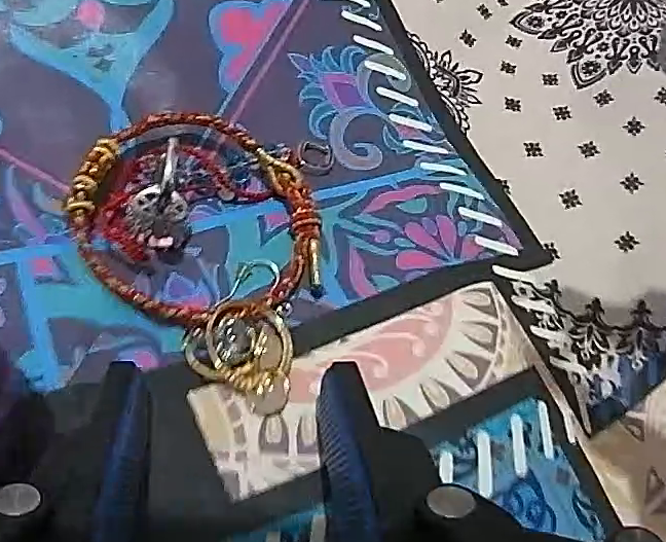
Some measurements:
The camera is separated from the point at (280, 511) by 12.0 cm.
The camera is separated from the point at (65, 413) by 11.8 cm.
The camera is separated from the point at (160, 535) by 11.1 cm.
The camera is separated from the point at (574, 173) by 19.9 cm.
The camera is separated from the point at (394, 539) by 7.8 cm.
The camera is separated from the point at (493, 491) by 12.8 cm.
